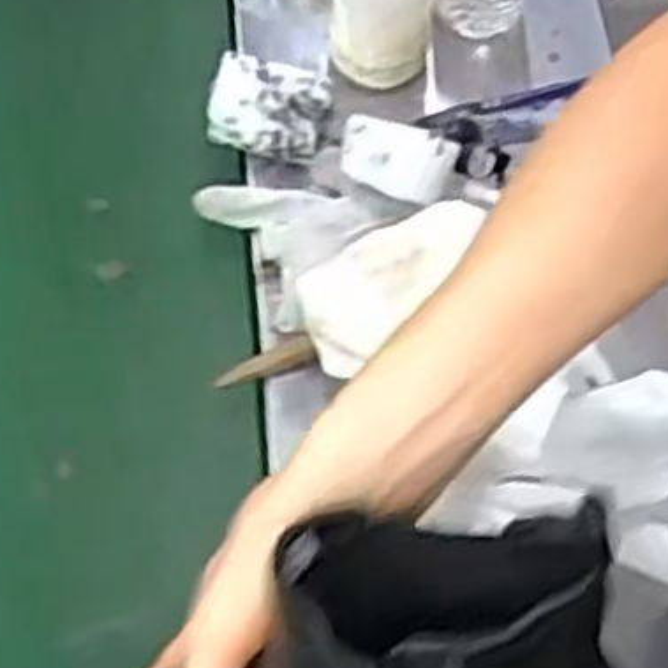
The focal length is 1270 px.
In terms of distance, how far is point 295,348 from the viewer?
2.215 feet

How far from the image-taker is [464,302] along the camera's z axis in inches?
17.51

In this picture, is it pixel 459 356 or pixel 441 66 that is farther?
pixel 441 66

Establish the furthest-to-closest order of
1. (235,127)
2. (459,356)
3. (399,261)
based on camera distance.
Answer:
(235,127) > (399,261) > (459,356)

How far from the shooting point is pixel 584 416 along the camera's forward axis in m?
0.632

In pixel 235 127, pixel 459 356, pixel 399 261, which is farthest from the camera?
pixel 235 127

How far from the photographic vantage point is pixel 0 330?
72.8cm

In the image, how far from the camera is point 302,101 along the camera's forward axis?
72.9 cm

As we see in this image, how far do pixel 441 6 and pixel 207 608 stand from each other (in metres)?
0.452

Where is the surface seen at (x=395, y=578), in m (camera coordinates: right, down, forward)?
(0.021, 0.081, 0.427)

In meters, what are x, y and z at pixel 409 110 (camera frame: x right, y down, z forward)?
(0.047, -0.137, 0.773)

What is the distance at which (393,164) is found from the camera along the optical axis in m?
0.665

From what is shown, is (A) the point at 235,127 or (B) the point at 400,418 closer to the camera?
(B) the point at 400,418

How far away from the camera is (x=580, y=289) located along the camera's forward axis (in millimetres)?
449

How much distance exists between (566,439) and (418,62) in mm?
252

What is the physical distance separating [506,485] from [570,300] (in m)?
0.205

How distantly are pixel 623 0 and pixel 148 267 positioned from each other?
2.832 feet

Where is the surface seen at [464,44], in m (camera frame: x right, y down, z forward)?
(0.082, -0.181, 0.785)

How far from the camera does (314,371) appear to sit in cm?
67.7

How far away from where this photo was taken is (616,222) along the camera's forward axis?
0.443m

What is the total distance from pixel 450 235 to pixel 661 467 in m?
0.160

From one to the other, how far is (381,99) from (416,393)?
0.360 metres
